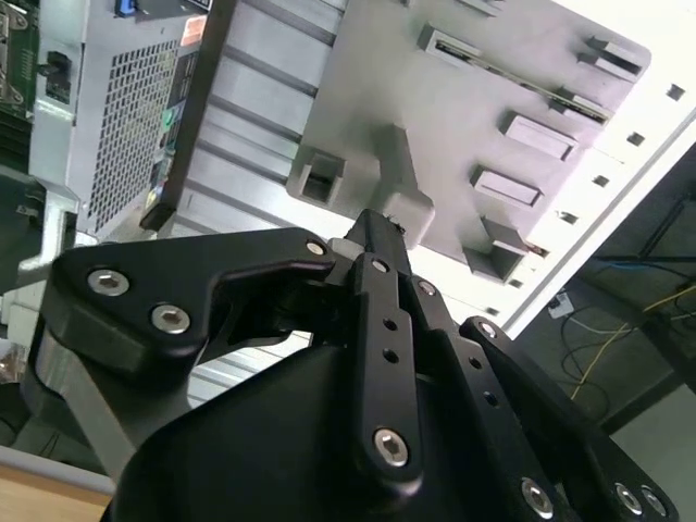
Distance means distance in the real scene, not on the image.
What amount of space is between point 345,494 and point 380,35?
31.3 centimetres

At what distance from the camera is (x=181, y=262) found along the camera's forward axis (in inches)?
3.33

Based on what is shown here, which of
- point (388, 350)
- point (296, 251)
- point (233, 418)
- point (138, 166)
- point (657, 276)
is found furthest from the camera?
point (657, 276)

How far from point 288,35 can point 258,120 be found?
0.068 m

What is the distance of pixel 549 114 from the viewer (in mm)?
327

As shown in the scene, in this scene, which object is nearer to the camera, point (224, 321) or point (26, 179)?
point (224, 321)

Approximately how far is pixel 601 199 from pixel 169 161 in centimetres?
36.4

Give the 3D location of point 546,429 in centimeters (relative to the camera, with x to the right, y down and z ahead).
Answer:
(4.6, 3.9, 9.7)

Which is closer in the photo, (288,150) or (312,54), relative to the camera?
(312,54)

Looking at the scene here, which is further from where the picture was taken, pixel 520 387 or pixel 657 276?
pixel 657 276

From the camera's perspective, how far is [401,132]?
0.330 m

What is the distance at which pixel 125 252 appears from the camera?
0.261 ft

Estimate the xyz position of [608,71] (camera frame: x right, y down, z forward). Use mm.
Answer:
(179, -128, 291)

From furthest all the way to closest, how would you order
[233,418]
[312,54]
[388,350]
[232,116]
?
[232,116] → [312,54] → [388,350] → [233,418]

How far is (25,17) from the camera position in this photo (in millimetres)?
297

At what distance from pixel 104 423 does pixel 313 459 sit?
0.107 ft

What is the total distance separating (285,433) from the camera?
2.60 inches

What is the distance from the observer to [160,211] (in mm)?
360

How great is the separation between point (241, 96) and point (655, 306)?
1516 millimetres

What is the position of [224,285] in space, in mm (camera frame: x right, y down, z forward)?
(-25, 6, 89)

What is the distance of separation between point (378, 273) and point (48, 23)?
161mm

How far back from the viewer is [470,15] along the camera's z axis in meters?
0.295

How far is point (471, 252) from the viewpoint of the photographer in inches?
15.37
